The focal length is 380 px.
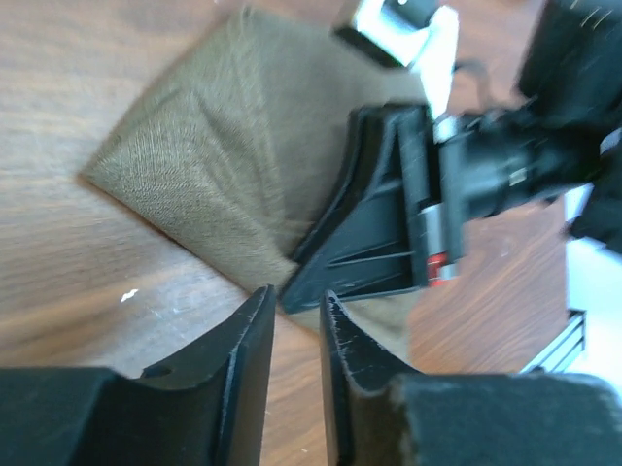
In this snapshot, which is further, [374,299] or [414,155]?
[374,299]

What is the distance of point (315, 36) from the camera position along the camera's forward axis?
9.98 inches

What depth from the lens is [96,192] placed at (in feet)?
0.572

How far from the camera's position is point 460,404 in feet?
0.105

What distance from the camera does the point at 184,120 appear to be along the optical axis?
19.9cm

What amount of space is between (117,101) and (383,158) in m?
0.130

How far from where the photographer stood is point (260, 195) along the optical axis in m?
0.231

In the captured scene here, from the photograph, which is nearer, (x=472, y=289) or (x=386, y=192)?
(x=386, y=192)

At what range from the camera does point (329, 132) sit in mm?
265

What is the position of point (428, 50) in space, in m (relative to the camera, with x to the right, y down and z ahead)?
(0.054, -0.090, 0.182)

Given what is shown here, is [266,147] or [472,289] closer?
[266,147]

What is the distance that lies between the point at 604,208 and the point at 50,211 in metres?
0.273

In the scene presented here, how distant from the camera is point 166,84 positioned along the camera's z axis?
192 millimetres

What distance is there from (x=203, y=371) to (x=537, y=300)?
574 mm

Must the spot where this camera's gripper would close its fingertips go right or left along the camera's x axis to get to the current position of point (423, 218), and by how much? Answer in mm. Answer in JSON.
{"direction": "right", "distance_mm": 63}

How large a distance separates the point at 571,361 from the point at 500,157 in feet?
1.957

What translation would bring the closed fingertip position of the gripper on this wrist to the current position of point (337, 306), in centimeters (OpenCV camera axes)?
(1.5, -0.2, -2.6)

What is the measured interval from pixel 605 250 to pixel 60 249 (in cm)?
27.8

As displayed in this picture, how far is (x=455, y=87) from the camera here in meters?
0.368

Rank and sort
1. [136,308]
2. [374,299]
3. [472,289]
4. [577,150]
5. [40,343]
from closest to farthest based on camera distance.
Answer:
[40,343] → [136,308] → [577,150] → [374,299] → [472,289]

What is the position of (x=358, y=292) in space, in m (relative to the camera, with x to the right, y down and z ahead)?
(0.024, 0.033, 0.224)

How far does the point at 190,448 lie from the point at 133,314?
149mm

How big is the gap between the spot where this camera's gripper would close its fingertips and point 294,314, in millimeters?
80

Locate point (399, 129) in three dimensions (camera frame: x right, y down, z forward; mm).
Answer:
(40, -51, 182)

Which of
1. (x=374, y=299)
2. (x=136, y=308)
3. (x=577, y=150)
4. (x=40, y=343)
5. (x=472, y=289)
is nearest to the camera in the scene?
(x=40, y=343)

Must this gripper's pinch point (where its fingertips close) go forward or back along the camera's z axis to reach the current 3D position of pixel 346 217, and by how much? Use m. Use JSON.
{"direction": "forward", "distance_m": 0.054}

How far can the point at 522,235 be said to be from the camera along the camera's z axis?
488 millimetres
